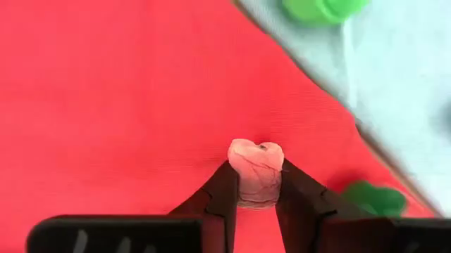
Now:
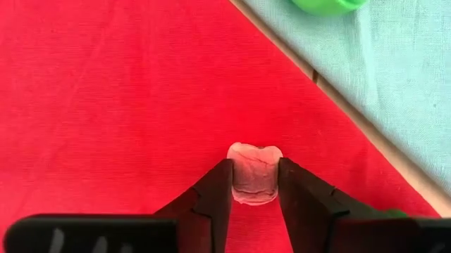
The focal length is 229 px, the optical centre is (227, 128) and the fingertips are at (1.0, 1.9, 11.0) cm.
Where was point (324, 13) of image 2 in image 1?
[314, 24]
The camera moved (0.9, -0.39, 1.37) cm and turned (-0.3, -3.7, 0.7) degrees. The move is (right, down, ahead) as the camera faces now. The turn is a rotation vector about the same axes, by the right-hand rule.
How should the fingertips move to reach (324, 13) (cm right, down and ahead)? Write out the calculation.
In image 1: (314, 24)
Lens distortion: small
Without the rotation = (314, 24) rotated by (0.3, 3.7, -0.7) degrees = (330, 19)
Shift in x = 330 − 324 = 6 px, too small to triangulate
Depth by eye ≈ 9.8 cm
Right of the camera ≈ 4.2 cm
Down from the camera ≈ -5.1 cm
Offset = (right, down, depth) − fingertips = (4.2, -5.1, 9.8) − (1.0, 1.9, 11.0) = (3.2, -7.0, -1.2) cm
Between the fingers? no
